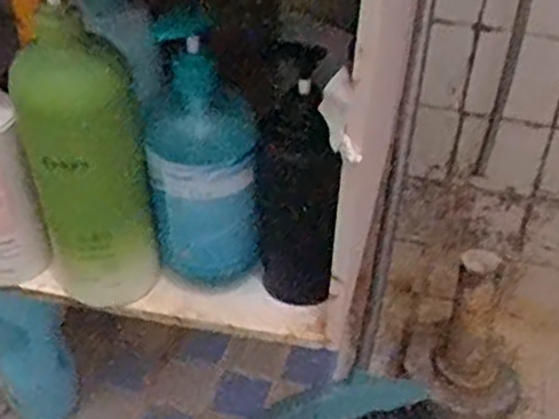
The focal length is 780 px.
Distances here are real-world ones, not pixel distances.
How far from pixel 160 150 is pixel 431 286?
0.698 meters

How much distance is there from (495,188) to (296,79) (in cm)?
56.8

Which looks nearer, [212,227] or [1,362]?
[212,227]

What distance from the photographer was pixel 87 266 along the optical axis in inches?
24.34

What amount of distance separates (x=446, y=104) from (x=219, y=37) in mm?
496

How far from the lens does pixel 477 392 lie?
1000 mm

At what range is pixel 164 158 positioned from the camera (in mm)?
568

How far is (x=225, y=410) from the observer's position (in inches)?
39.33

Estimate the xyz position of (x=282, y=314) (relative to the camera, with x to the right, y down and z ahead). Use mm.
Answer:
(3, 85, 628)

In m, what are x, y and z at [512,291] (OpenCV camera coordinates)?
(0.347, 0.122, 1.138)

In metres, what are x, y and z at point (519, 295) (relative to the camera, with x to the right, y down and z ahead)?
(0.357, 0.128, 1.136)

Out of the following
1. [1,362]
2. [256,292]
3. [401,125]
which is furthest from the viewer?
[1,362]

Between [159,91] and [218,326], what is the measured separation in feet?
0.642

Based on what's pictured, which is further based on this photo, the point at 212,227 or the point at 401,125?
the point at 401,125

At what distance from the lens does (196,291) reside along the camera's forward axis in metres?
0.633

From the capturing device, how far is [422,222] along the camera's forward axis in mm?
1103

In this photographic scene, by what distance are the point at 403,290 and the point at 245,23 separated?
2.431ft

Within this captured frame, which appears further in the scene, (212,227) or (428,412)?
(428,412)

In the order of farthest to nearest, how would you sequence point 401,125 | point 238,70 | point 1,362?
point 1,362, point 401,125, point 238,70

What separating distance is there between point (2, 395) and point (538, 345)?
77.4cm

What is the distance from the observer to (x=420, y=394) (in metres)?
0.965

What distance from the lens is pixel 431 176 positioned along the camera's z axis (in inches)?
41.24

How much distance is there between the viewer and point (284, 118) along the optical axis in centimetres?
55.5
